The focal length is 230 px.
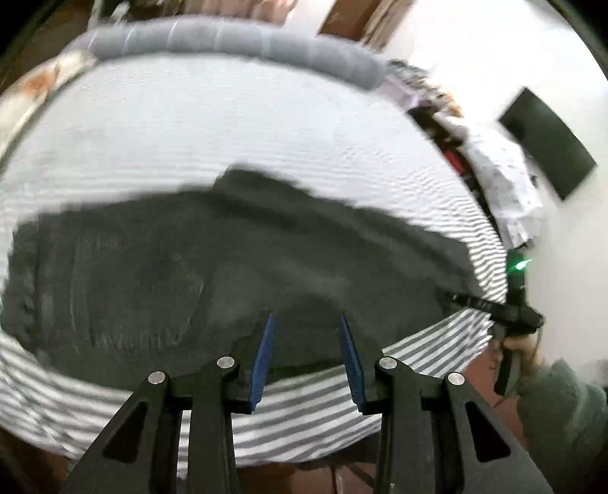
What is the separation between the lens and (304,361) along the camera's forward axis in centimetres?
22.9

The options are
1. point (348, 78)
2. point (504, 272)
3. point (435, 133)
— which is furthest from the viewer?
point (435, 133)

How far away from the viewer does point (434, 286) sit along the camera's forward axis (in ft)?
1.199

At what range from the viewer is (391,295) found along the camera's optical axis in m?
0.317

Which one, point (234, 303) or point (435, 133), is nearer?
point (234, 303)

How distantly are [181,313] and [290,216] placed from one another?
0.186 m

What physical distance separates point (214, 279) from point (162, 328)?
7.7 centimetres

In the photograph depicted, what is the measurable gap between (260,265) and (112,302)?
0.171 meters

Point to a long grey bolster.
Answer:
(228, 42)

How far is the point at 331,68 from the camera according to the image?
77.8cm

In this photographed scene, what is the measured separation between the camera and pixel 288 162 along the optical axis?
0.370 metres

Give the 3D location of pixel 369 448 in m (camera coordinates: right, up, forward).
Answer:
(0.073, -0.218, 0.189)

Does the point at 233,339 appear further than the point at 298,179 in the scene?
No

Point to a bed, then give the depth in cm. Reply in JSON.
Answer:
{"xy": [266, 125], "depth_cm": 40.7}

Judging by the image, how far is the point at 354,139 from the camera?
52.0cm

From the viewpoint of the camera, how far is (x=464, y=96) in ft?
5.030

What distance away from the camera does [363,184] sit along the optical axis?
16.64 inches

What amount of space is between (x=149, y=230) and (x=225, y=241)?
92 millimetres

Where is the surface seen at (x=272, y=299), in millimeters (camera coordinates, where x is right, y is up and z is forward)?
(-35, -47, 248)
